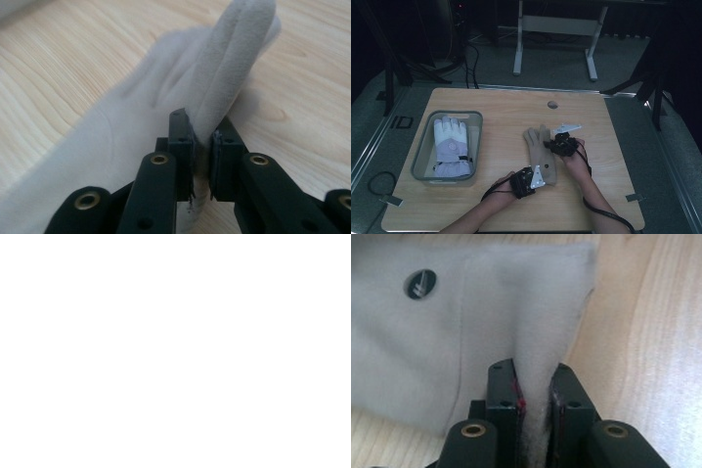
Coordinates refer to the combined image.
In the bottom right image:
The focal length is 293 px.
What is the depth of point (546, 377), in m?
0.093
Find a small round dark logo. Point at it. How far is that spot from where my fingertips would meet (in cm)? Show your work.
Where the fingertips would meet: at (525, 394), depth ≈ 11.4 cm
Small round dark logo: at (420, 284), depth ≈ 14.5 cm
Forward = object depth - fingertip depth = 14.5 - 11.4 = 3.1 cm
Right of the fingertips ≈ -5.0 cm
Down from the fingertips ≈ -5.3 cm
Distance = sqrt(forward^2 + right^2 + down^2) = sqrt(3.1^2 + (-5.0)^2 + (-5.3)^2) = 7.9 cm
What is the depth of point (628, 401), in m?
0.109
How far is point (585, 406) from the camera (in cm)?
7.5
